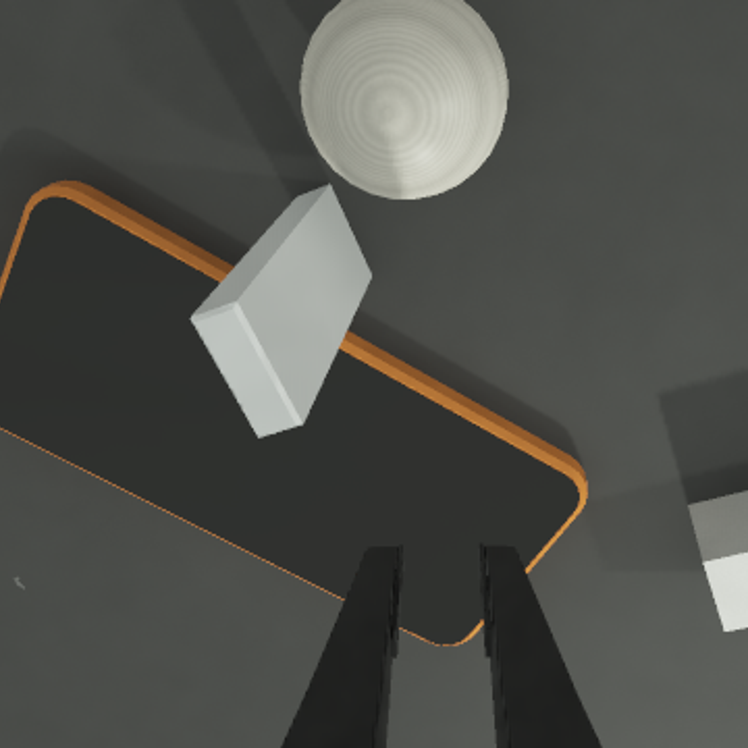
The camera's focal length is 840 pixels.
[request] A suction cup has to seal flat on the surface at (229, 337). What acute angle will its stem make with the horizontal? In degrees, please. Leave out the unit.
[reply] 90
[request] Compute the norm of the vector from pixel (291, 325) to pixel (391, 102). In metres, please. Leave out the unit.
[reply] 0.042
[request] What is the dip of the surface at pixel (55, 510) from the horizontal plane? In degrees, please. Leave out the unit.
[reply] 0
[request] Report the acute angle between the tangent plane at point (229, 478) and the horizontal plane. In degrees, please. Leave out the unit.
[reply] 0
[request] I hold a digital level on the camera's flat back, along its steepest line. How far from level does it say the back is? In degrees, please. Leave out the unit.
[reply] 30
